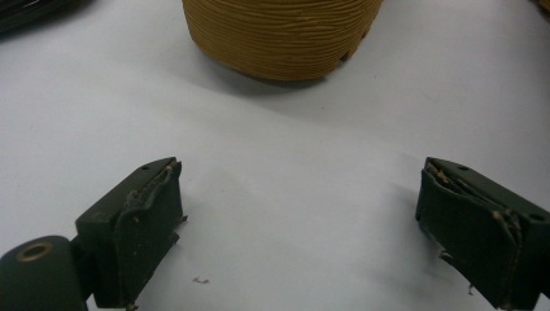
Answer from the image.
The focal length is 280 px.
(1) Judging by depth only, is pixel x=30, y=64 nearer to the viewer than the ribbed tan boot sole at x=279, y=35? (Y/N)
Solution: N
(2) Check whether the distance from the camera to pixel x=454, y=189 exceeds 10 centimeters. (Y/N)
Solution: N
